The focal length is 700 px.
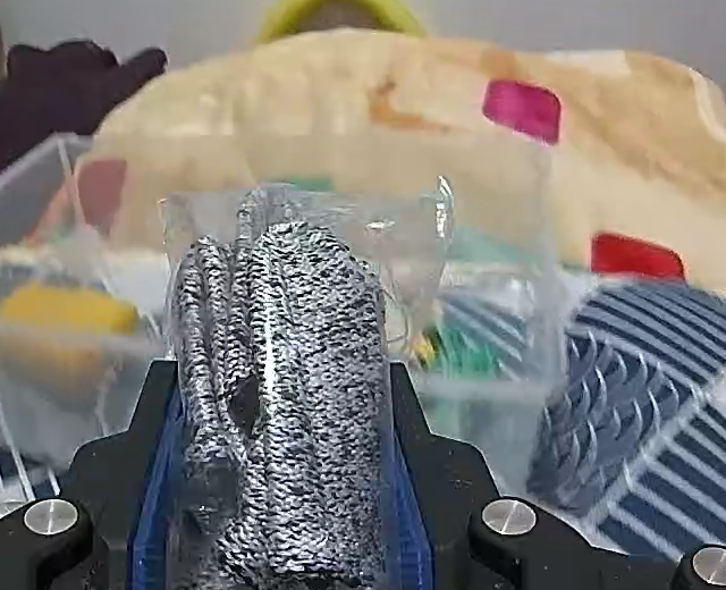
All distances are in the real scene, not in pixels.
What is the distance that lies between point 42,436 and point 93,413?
1.44 inches

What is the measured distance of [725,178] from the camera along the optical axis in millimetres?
666

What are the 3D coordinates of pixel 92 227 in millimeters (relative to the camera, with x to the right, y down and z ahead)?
(-150, -36, 369)

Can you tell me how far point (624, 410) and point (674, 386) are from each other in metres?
0.022

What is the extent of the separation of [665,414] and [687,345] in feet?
0.146

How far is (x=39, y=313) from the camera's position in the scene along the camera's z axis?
10.88 inches

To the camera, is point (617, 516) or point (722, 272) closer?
point (617, 516)

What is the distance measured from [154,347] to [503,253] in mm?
195

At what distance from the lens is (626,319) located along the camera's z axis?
0.909 feet

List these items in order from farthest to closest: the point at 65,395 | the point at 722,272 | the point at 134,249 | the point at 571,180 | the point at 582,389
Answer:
1. the point at 571,180
2. the point at 722,272
3. the point at 134,249
4. the point at 582,389
5. the point at 65,395

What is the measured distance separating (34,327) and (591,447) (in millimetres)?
189

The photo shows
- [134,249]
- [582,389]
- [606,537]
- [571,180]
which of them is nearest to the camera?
[606,537]

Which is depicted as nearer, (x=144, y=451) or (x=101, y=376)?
(x=144, y=451)

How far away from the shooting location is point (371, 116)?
0.680 m

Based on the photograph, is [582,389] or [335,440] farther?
[582,389]

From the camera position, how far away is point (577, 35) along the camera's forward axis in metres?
1.408

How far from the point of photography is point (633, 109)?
2.326 ft

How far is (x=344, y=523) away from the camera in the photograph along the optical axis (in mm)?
92

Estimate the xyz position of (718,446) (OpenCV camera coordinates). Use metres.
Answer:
(0.123, 0.054, 0.217)

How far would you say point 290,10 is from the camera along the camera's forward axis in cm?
143.7

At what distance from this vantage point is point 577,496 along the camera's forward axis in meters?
0.217

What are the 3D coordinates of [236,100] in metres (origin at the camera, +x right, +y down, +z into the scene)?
(-0.132, -0.205, 0.715)

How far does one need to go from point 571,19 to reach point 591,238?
3.336 ft
